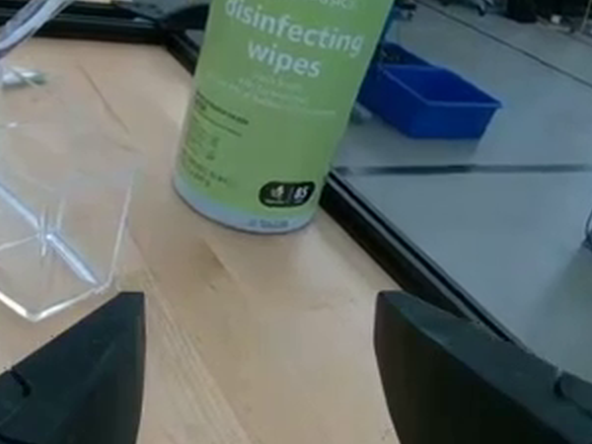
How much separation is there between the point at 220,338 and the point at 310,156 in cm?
13.4

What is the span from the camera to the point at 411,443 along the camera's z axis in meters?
0.097

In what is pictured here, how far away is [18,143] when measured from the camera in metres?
0.430

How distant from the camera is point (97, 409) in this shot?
0.235ft

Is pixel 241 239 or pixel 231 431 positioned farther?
pixel 241 239

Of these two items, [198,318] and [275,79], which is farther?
[275,79]

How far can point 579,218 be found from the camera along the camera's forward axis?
116.73 inches

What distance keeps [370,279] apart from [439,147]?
292.2cm

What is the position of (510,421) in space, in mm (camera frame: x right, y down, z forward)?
(22, 21, 73)

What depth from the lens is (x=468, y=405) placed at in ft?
0.264

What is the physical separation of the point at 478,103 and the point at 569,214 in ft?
2.347

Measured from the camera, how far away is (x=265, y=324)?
0.352m

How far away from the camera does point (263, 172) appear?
0.399 metres

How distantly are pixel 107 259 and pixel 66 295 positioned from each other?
0.136ft

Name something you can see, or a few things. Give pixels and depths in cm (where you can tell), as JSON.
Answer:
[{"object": "clear plastic cup", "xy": [2, 223]}, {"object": "toothbrush", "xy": [44, 0], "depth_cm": 32.7}]

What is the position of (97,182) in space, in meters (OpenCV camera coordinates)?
(-0.136, -0.027, 0.420)

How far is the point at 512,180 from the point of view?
3133mm

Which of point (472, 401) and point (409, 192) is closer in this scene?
point (472, 401)
